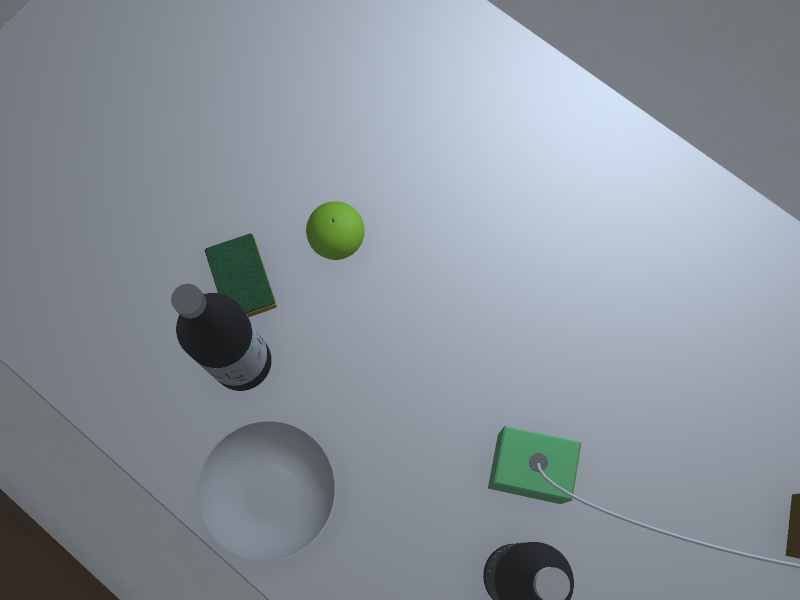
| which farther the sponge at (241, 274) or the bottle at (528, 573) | the sponge |
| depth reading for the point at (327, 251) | 116.3 cm |
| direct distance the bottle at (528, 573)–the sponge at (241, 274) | 52.8 cm |
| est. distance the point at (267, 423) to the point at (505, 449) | 28.5 cm |
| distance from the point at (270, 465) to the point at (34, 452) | 98.4 cm |
